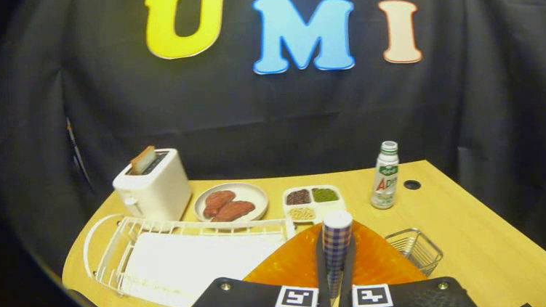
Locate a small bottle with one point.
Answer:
[385,175]

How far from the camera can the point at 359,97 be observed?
2.627 feet

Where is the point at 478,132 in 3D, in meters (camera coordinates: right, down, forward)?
(0.832, -0.080, 0.707)

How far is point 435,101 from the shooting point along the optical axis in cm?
79.7

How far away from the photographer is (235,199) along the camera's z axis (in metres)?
0.663

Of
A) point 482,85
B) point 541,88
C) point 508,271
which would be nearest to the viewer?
point 508,271

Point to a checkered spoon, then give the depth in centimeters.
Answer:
(336, 242), 10.3 centimeters

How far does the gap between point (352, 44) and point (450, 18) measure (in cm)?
51.1

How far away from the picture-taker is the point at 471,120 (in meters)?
0.735

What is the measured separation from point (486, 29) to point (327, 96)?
763mm

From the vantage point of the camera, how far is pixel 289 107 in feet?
2.625

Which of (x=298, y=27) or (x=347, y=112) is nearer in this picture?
(x=298, y=27)

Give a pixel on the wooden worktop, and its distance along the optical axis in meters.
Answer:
[486, 244], 0.328 meters

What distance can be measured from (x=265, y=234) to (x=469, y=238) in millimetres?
467

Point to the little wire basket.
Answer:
(416,250)

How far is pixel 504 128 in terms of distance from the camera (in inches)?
22.71

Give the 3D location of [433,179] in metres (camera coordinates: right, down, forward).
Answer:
(0.512, 0.113, 0.645)

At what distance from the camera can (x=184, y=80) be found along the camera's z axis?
2.412 feet

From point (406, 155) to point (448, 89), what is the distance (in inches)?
15.33

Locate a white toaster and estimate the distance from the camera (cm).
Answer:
[153, 184], 48.7 cm

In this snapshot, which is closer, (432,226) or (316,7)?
(432,226)

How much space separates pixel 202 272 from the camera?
41.2 cm

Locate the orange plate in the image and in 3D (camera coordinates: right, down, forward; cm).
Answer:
[376, 259], at (4.4, 5.9, 9.4)
